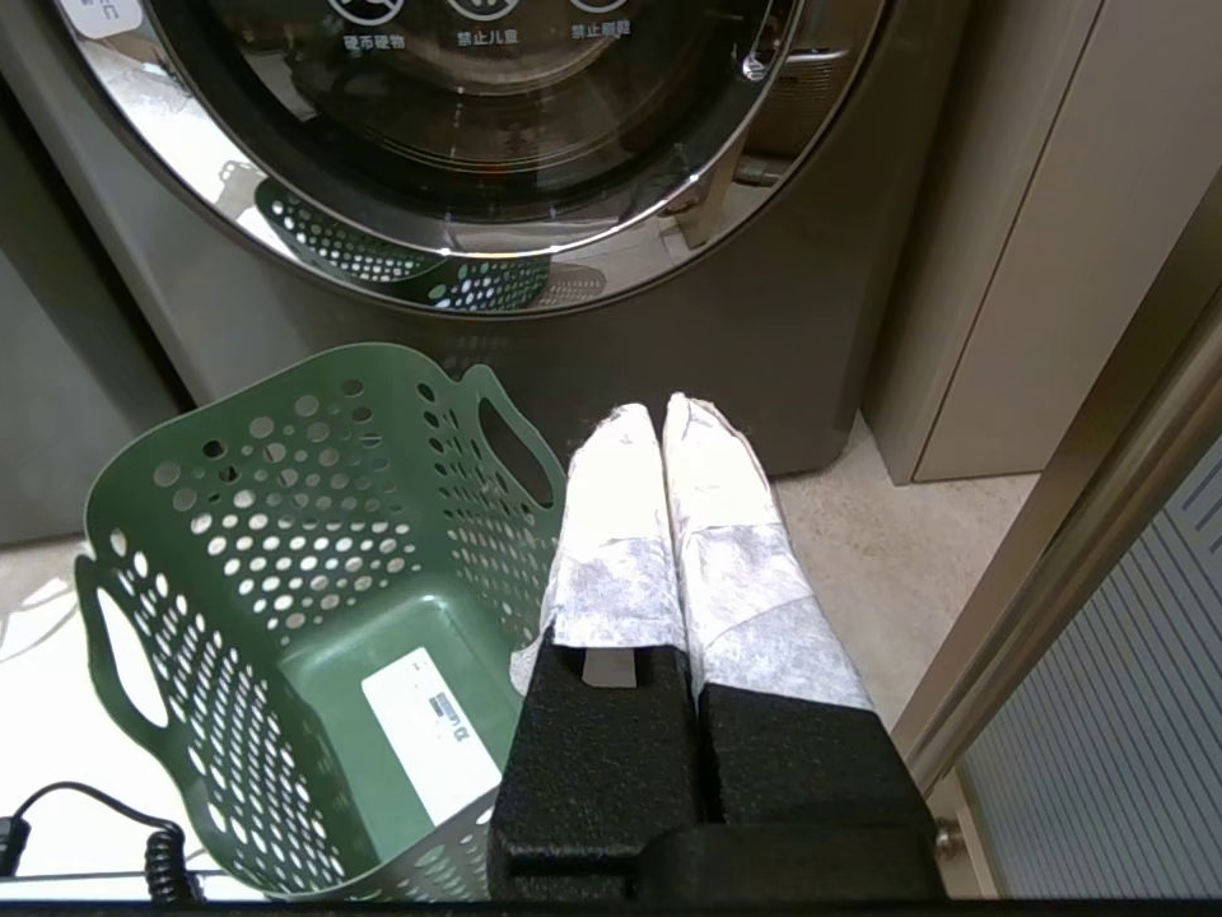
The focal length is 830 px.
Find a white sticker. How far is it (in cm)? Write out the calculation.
Pixel: (432, 736)
Opposite edges: (396, 755), (464, 715)
Span in the image = √((464 − 396)² + (755 − 715)²) = 79 px
Real span ≈ 6.8 cm
Distance from the camera = focal length × real span ÷ span in the image = 830 × 6.8 ÷ 79 = 71.4 cm
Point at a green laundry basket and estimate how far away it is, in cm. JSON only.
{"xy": [318, 533], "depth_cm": 73.3}
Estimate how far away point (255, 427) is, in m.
0.64
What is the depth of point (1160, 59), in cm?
53.5
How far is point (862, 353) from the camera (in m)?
0.77
